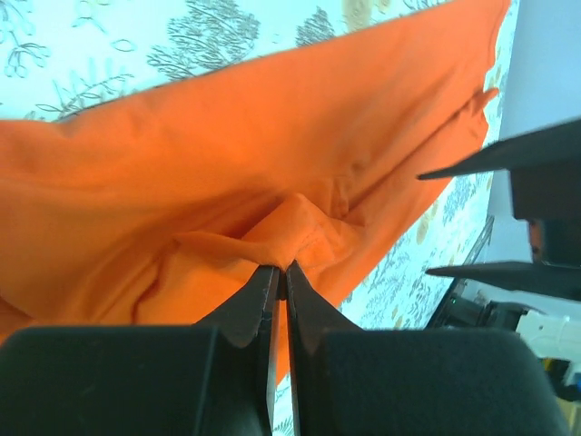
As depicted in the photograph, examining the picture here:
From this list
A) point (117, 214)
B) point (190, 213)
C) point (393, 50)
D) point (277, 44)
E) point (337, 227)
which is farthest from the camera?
point (393, 50)

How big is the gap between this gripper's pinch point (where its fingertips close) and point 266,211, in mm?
72

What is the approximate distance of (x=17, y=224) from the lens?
0.395 feet

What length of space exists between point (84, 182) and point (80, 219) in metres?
0.015

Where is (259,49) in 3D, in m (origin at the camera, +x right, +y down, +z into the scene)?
(-0.013, -0.094, 0.193)

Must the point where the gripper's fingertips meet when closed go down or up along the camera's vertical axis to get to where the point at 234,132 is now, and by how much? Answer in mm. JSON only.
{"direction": "up", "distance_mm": 65}

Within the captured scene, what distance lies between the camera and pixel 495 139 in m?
0.685

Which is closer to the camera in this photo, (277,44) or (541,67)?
(277,44)

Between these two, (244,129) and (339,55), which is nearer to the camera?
(244,129)

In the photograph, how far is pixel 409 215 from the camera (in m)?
0.394

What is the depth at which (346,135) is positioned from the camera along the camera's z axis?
26.9 cm

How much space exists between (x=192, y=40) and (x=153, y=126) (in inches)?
1.83

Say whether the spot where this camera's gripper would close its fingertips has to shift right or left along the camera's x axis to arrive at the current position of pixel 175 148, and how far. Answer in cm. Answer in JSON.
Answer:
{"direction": "left", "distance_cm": 4.8}

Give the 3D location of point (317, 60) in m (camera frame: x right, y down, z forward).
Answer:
(0.021, -0.102, 0.224)

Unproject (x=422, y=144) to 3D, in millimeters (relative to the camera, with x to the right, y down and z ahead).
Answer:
(154, -85, 393)

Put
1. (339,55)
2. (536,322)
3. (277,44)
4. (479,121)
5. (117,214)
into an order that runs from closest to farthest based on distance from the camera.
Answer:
(117,214), (277,44), (339,55), (479,121), (536,322)

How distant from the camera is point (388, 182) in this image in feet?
1.120

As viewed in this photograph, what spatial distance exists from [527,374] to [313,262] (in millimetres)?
200

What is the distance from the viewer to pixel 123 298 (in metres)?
0.159

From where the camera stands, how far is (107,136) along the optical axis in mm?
138

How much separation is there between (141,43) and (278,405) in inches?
11.15

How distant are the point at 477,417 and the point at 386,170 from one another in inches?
12.60

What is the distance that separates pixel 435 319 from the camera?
0.659 metres

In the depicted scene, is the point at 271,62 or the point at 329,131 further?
the point at 329,131

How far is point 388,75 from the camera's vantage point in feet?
0.972

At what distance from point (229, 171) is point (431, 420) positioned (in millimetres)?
171

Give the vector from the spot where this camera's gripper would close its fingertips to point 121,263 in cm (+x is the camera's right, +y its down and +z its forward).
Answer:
(-7.0, 0.1, 0.7)
